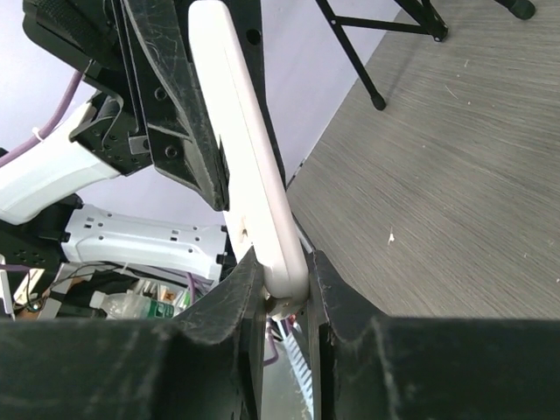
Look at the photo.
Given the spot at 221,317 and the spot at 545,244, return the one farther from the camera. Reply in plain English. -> In this photo, of the spot at 221,317 and the spot at 545,244, the more distant one is the spot at 545,244.
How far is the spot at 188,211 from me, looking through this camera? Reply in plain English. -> From the lens, the spot at 188,211 is about 82.4 centimetres away.
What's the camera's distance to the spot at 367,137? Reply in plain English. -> Measured from the camera, the spot at 367,137 is 60.4 centimetres away.
